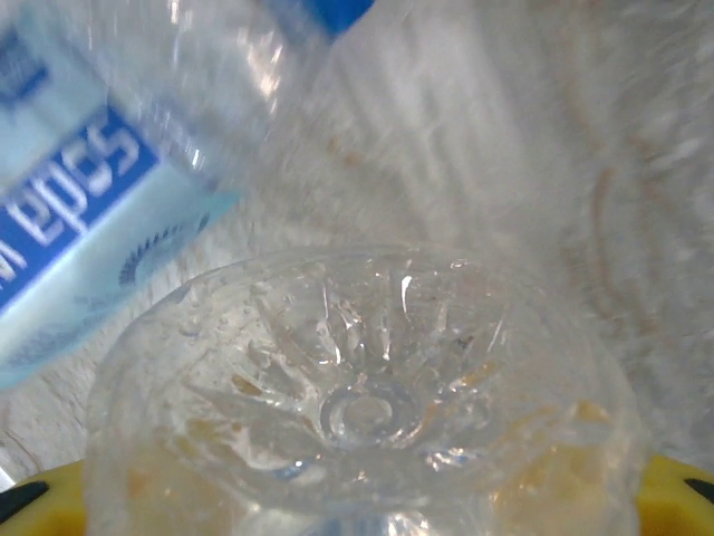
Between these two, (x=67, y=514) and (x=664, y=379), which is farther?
(x=664, y=379)

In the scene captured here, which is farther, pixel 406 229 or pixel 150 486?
pixel 406 229

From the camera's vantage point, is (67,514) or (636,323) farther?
(636,323)

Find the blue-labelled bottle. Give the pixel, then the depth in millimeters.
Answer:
(78, 212), 91 millimeters

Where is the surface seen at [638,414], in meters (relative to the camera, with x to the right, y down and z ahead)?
(0.103, 0.054, 0.159)

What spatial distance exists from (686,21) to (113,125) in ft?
0.561

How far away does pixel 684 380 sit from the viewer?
158mm

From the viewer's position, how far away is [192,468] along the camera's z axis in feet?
0.233

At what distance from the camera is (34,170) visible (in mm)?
89

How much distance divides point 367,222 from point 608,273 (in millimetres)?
86

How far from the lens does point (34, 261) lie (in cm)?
9.2

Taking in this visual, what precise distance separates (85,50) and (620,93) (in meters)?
0.153

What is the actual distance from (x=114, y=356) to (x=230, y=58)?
106 millimetres

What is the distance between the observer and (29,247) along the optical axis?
92mm

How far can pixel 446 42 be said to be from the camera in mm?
139

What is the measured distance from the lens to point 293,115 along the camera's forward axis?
14.2 centimetres

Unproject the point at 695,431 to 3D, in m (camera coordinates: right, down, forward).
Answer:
(0.126, 0.061, 0.161)

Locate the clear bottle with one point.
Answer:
(363, 413)

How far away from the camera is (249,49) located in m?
0.138
